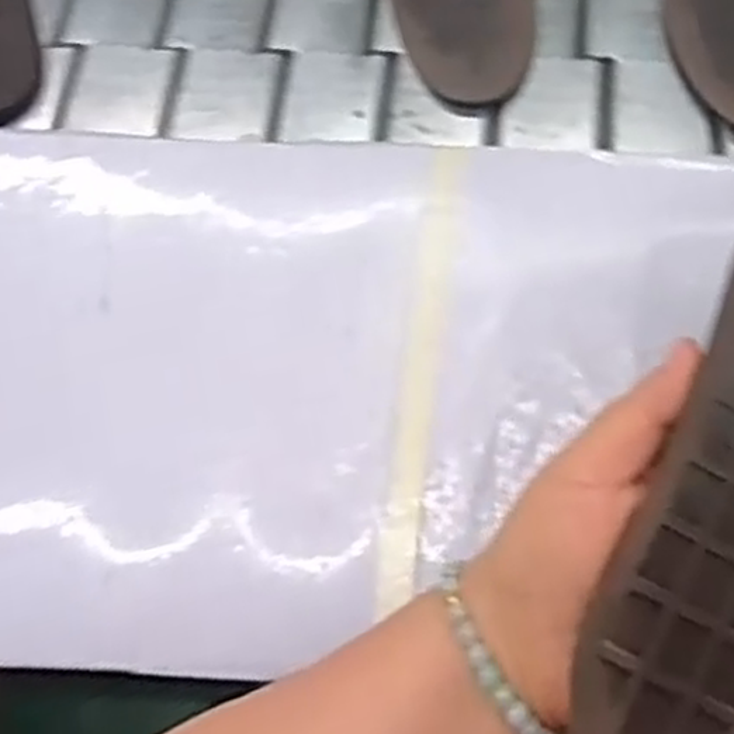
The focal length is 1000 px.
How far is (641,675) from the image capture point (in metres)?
0.331

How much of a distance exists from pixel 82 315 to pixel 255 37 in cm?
20.1

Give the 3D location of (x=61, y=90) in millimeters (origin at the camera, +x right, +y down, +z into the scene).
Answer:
(-180, -167, 611)

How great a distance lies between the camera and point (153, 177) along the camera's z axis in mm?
561

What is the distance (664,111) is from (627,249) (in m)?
0.120

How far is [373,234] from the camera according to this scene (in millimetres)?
506

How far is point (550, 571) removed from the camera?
0.341 metres

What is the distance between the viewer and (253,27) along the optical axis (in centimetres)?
60.2

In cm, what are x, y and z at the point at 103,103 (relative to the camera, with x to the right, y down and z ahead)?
(-15.3, -15.7, 59.9)

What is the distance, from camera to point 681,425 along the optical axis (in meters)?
0.330

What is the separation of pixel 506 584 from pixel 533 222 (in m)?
0.196

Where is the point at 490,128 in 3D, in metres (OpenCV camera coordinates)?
(0.069, -0.135, 0.553)

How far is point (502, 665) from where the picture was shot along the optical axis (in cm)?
34.7

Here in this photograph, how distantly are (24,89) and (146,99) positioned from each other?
0.078 metres

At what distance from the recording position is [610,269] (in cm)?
46.6

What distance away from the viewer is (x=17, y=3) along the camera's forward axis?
628mm
